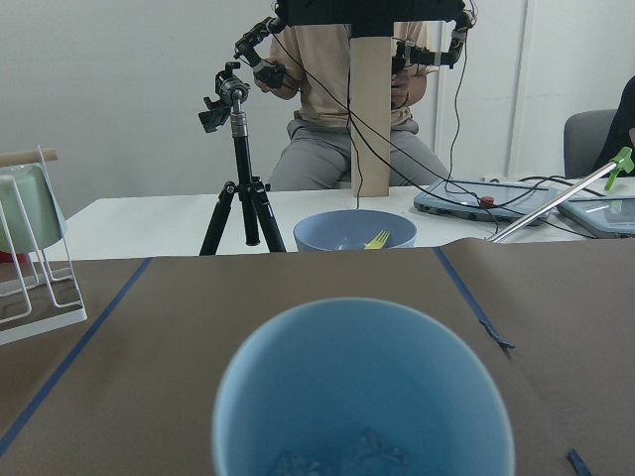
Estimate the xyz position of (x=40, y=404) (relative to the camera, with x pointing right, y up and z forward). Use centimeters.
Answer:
(-22.7, -13.4, 37.5)

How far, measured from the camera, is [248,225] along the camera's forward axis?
2.308 ft

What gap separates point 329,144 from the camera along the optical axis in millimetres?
1544

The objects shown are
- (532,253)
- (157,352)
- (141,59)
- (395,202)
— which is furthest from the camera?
(141,59)

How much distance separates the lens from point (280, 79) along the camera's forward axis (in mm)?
1419

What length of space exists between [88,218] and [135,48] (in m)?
1.427

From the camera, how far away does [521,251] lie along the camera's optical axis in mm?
620

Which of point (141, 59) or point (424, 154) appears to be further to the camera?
point (141, 59)

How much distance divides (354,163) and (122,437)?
96.6 cm

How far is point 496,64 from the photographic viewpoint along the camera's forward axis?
2361mm

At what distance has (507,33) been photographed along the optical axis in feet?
7.566

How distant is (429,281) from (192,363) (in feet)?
0.940

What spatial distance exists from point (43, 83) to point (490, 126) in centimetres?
228.9

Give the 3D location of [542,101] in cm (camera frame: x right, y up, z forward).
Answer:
(119.5, 74.1, 245.5)

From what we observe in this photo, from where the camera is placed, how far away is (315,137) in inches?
61.61

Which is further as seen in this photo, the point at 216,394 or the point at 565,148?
the point at 565,148

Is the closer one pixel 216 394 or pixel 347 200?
pixel 216 394

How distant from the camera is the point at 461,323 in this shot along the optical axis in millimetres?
463

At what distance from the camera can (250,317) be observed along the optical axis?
48.9cm

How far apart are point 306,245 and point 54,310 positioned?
333mm

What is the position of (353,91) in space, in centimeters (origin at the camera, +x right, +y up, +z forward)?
(8.8, 36.8, 113.9)

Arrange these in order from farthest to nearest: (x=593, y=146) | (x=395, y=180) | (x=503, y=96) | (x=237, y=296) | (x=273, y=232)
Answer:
1. (x=503, y=96)
2. (x=593, y=146)
3. (x=395, y=180)
4. (x=273, y=232)
5. (x=237, y=296)

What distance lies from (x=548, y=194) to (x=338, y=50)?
78.7 cm
